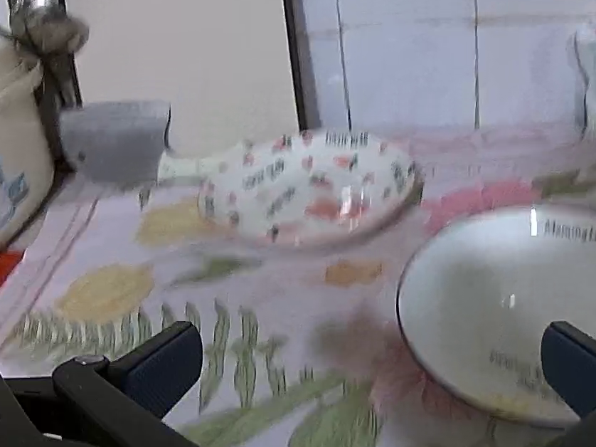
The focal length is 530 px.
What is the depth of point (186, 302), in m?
0.40
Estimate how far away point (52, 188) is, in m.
0.59
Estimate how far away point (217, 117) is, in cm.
57.4
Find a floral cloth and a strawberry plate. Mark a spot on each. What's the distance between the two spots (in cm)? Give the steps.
Floral cloth: pixel (231, 332), depth ≈ 37.0 cm
Strawberry plate: pixel (310, 186), depth ≈ 53.0 cm
Difference in the image plane ≈ 11.9 cm
Depth difference = 53.0 − 37.0 = 16.0 cm
Straight-line distance = √(difference in the image plane² + depth difference²) = √(11.9² + 16.0²) = 19.9 cm
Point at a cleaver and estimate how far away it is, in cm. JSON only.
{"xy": [114, 139], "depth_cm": 57.7}
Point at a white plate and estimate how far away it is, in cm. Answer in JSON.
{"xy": [503, 290], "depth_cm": 37.0}
